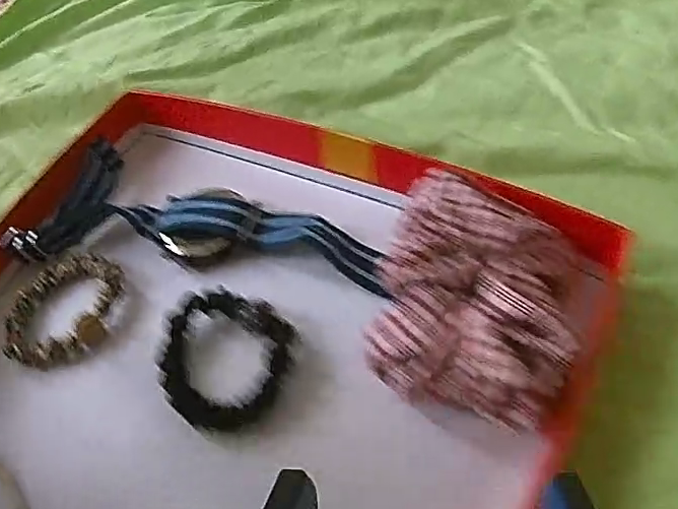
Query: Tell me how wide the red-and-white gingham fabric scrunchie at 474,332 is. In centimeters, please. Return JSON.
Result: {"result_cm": 7.1}
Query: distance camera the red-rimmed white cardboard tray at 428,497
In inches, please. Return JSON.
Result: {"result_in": 7.7}
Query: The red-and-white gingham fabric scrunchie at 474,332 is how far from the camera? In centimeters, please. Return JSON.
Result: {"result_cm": 18.9}
